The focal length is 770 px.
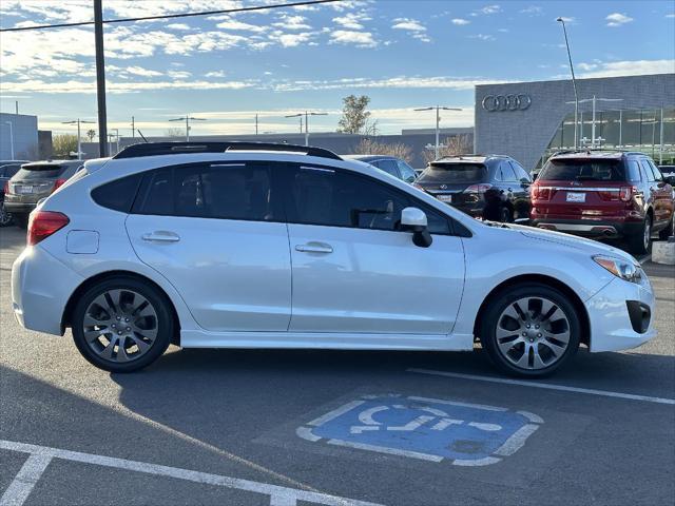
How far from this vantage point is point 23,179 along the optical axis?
1777 cm

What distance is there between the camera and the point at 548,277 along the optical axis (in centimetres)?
593

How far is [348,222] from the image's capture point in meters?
5.95

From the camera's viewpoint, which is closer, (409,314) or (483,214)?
(409,314)

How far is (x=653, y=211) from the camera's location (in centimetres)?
1390

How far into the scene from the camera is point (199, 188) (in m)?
6.06

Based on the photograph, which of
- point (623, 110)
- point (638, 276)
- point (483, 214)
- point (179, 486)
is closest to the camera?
point (179, 486)

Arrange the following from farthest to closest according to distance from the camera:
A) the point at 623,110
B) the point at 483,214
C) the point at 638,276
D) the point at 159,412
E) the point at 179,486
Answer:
the point at 623,110 > the point at 483,214 > the point at 638,276 > the point at 159,412 > the point at 179,486

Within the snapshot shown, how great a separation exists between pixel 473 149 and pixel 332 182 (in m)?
64.9

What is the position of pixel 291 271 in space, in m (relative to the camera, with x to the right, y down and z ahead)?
(-0.35, 0.14, 5.83)

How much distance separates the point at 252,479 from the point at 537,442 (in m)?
1.74

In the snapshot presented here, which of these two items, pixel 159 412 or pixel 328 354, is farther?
pixel 328 354

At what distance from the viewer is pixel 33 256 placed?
5984 mm

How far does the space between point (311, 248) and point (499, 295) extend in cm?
148

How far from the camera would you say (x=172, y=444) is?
4527 millimetres

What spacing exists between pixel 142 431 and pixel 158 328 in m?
1.32

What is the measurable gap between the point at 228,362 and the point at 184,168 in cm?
166

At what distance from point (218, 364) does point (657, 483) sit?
3.58m

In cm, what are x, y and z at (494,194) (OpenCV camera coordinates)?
(297, -111, 1466)

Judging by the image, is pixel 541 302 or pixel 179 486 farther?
pixel 541 302

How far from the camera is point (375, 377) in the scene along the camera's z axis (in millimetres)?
5996

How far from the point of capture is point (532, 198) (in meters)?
13.4

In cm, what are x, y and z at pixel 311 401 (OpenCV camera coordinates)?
(-18, 103, 540)
